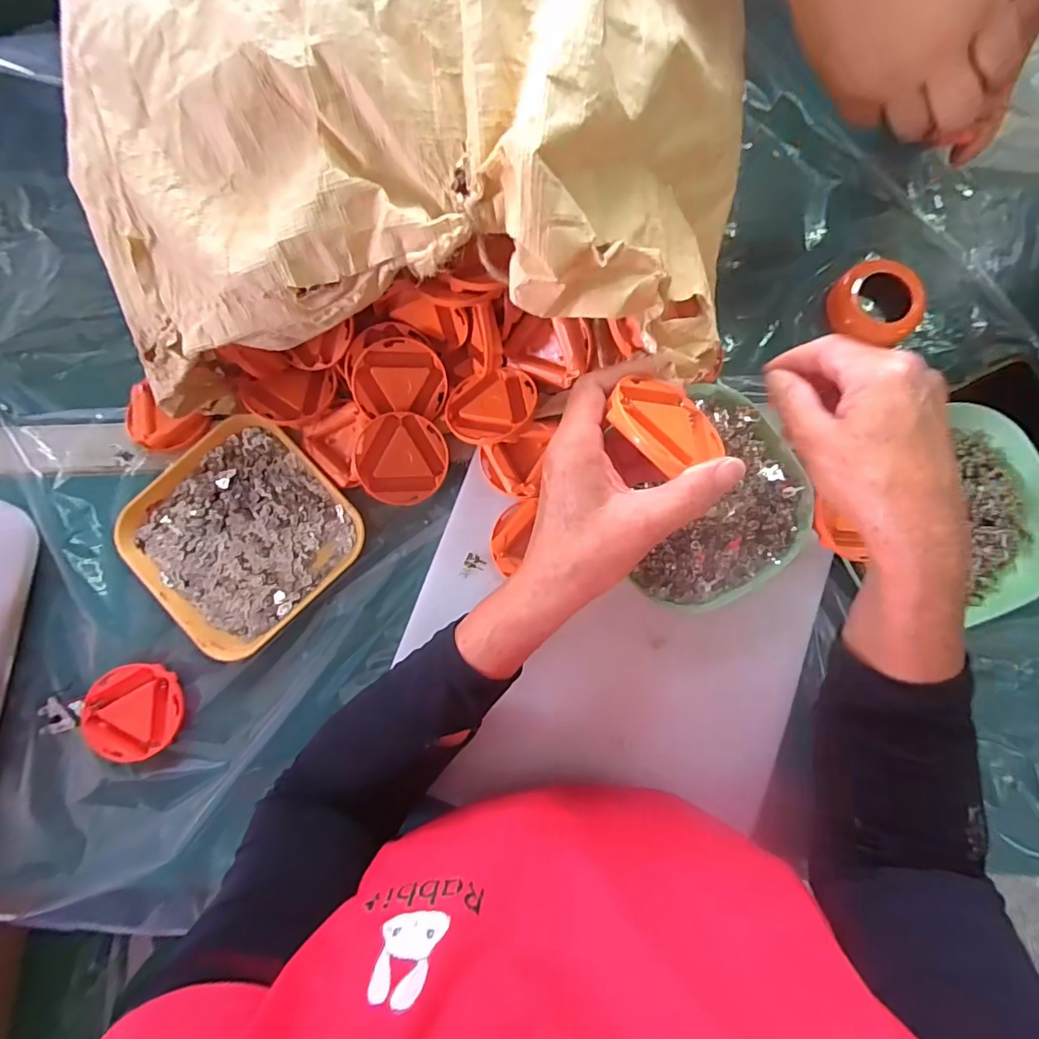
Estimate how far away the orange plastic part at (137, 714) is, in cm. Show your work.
Opposite edges: (78, 714), (185, 713)
Actual size ≈ 7.4 cm
Size in pixels = sqrt((185 - 78)^2 + (714 - 713)^2) = 107 px
Focal length ≈ 530 px
Depth = focal length * actual size / size in pixels = 530 * 7.4 / 107 = 36.7 cm
